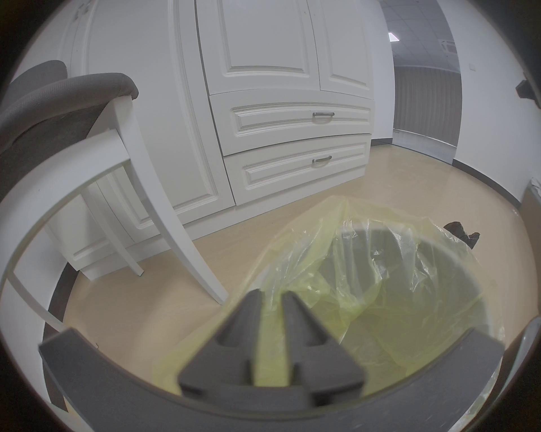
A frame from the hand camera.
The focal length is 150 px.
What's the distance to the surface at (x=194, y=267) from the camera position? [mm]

approximately 213 millimeters

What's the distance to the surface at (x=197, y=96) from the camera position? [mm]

approximately 296 millimeters

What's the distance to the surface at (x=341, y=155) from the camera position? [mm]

approximately 627 millimeters

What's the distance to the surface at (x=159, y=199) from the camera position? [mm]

approximately 153 millimeters

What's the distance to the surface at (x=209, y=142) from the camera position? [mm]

approximately 378 millimeters

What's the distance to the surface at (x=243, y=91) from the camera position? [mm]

approximately 337 millimeters

